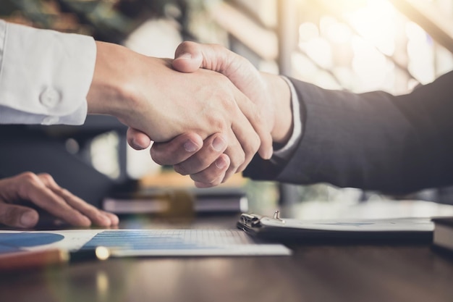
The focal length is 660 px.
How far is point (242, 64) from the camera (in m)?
1.100
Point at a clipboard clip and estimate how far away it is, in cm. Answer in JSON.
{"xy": [257, 219], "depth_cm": 74.2}
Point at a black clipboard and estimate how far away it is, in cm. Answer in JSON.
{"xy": [338, 229], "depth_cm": 73.2}
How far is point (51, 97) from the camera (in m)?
0.861
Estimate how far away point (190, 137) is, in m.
0.994
